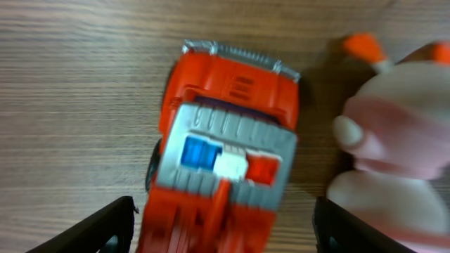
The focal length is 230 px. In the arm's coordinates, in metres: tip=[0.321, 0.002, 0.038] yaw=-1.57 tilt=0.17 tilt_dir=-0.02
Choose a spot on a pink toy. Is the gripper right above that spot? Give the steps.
Pink toy: at (391, 126)
Going straight down, the gripper lands at: (223, 207)
Error right in the image ≈ 0.074 m
Error up in the image ≈ 0.032 m
Image right, in the arm's axes = (cos(yaw), sin(yaw)) = (cos(-1.57), sin(-1.57)) = (0.001, -1.000)
Image up, in the arm's axes = (-sin(yaw), cos(yaw)) = (1.000, 0.001)
Move = error right × image right + error up × image up = 0.074 × (0.001, -1.000) + 0.032 × (1.000, 0.001) = (0.032, -0.074) m
Goal = tip + move = (0.321, 0.002) + (0.032, -0.074) = (0.353, -0.072) m
Distance to move = √(0.032² + (-0.074)²) = 0.081 m
Lined up (within 0.02 m)? 0.081 ≥ 0.02, so no
